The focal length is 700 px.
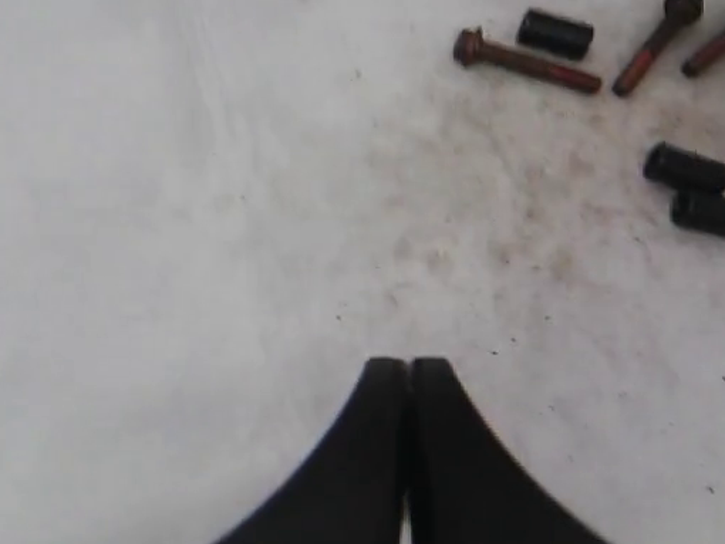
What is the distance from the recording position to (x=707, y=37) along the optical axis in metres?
0.358

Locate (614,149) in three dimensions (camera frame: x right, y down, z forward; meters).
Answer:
(0.120, -0.058, 0.327)

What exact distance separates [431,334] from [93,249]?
0.137 meters

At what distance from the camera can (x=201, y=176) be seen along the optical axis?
29.5cm

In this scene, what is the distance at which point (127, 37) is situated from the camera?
313mm

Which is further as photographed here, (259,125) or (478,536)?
(259,125)

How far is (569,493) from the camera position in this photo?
27.2 centimetres

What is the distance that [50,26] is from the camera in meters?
0.310

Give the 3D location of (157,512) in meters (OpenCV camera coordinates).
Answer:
(-0.069, 0.081, 0.251)

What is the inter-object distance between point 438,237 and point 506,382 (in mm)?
66

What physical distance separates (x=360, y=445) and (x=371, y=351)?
7.51 inches

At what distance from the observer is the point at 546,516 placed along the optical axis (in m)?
0.074

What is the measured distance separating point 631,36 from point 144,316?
27.3cm

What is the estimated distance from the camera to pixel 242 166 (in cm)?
29.9

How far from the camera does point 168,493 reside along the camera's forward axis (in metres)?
0.254

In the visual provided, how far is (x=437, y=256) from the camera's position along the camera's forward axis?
0.297 m

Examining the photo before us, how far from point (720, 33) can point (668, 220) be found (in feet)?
0.373

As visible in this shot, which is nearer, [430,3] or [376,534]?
[376,534]

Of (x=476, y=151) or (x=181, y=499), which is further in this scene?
(x=476, y=151)

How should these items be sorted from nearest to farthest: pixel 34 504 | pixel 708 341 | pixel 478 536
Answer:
pixel 478 536 < pixel 34 504 < pixel 708 341

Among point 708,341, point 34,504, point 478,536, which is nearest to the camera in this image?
point 478,536

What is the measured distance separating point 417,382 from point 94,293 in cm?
19.9

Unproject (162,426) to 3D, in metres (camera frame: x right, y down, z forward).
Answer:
(-0.071, 0.055, 0.261)
